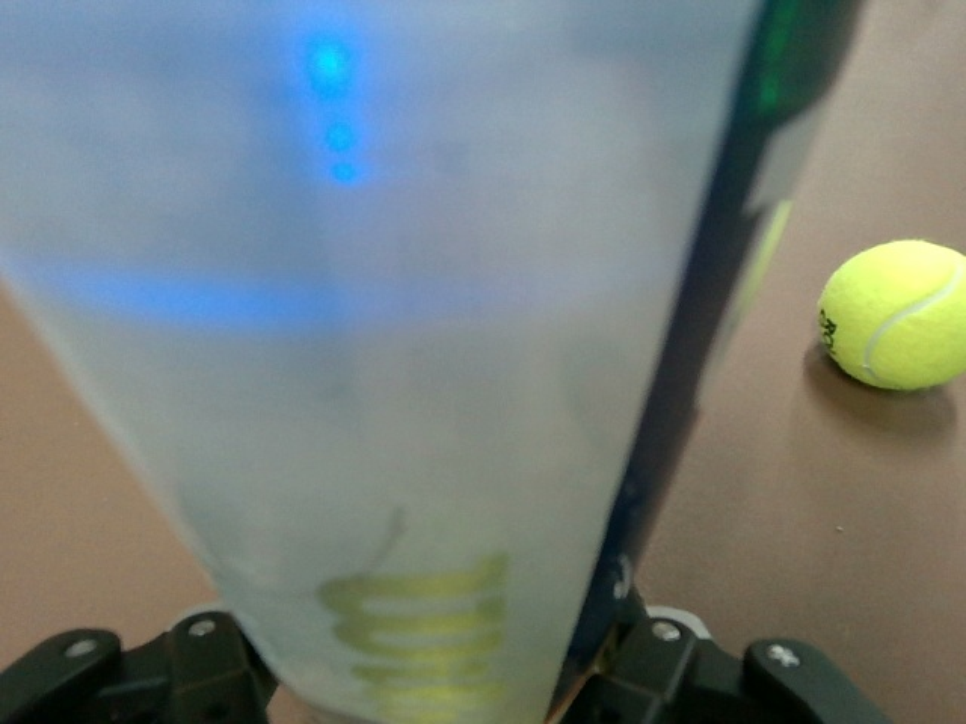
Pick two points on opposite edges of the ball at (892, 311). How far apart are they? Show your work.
Physical size ~ 6.7 cm
Edge pixels: (892, 242), (892, 388)
Size in the image = 388 - 242 = 146 px
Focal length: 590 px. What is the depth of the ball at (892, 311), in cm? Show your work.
Depth = focal length * physical size / size in the image = 590 * 6.7 / 146 = 27.1 cm
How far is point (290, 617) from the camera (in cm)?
7.6
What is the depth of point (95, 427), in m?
0.256
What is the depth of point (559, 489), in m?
0.078
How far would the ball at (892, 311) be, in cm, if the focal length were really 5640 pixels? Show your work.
Depth = focal length * physical size / size in the image = 5640 * 6.7 / 146 = 258.8 cm
